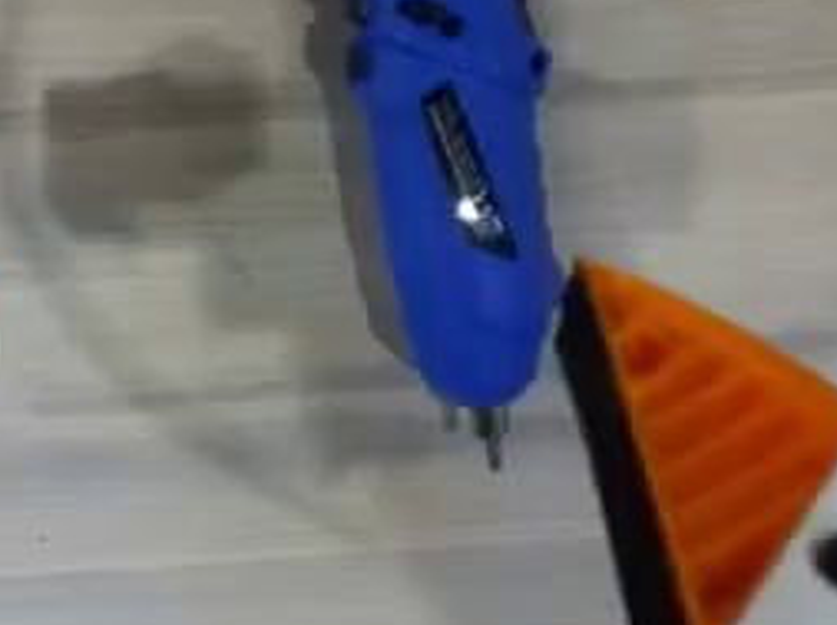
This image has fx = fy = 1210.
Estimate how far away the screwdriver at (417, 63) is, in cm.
32.2
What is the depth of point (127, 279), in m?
0.371
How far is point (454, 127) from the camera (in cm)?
32.0
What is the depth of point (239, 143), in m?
0.362
